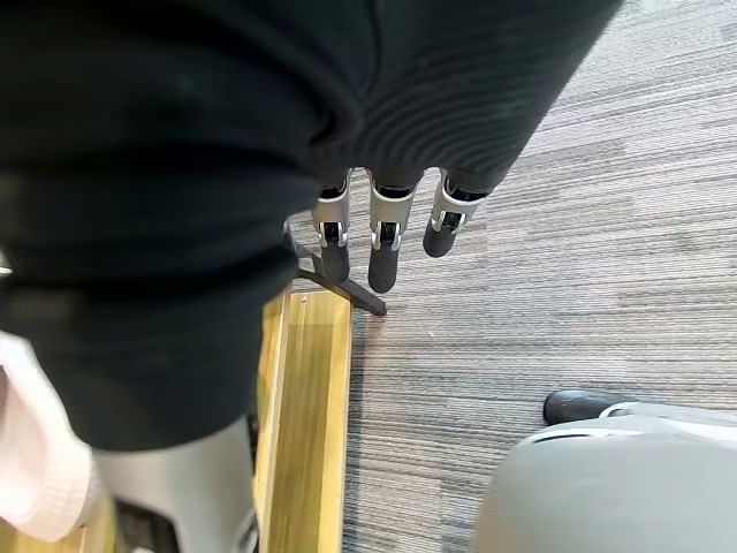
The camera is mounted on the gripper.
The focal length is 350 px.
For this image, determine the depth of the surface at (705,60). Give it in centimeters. 51.7 centimeters or so.
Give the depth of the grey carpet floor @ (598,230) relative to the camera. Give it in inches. Around 20.7 inches.
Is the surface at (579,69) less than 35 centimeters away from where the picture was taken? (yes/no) No
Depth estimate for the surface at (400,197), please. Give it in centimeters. The depth is 12.1 centimeters.
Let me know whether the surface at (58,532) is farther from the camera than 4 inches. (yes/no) Yes
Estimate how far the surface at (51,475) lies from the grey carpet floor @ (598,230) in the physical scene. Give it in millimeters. They're about 661 millimeters apart.
